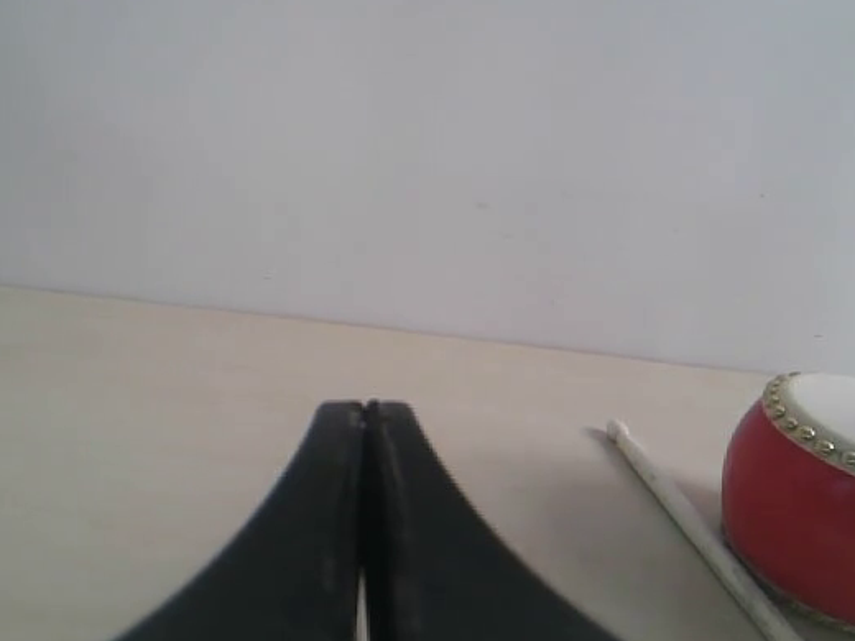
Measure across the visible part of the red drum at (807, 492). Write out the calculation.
Actual span ≈ 12.3 cm
Opposite edges: (807, 375), (807, 610)
Span in the image = 610 - 375 = 235 px
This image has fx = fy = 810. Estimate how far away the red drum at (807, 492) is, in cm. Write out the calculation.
Distance = focal length * actual span / span in the image = 810 * 12.3 / 235 = 42.4 cm
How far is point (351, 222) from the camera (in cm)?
68.8
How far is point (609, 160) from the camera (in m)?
0.673
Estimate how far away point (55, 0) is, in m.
0.616
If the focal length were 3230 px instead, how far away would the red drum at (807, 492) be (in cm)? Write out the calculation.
Distance = focal length * actual span / span in the image = 3230 * 12.3 / 235 = 169.1 cm
